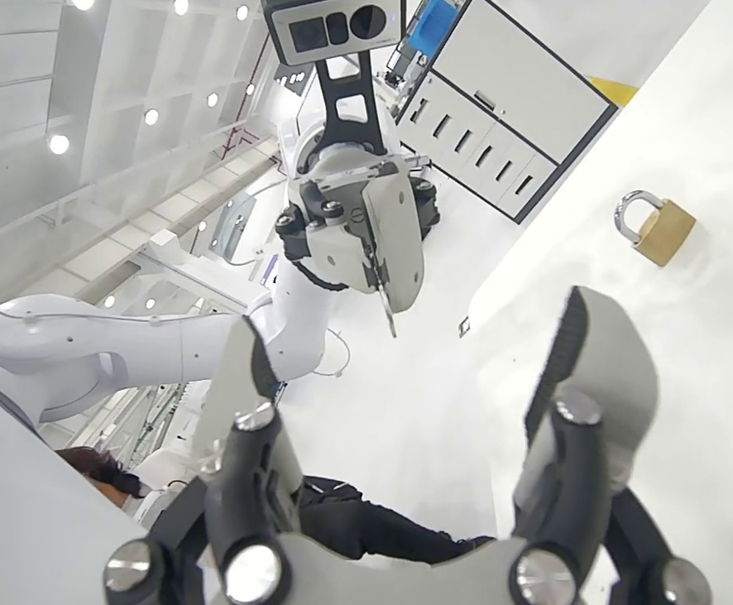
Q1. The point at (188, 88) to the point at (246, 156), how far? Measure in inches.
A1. ~49.9in

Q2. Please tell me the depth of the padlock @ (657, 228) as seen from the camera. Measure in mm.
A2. The padlock @ (657, 228) sits about 295mm away.

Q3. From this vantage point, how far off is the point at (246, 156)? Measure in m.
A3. 6.085m, roughly.

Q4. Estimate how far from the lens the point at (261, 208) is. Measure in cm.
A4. 574.1cm or so.

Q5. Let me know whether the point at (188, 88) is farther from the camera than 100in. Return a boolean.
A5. True

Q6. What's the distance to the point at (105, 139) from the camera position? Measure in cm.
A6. 430.0cm.

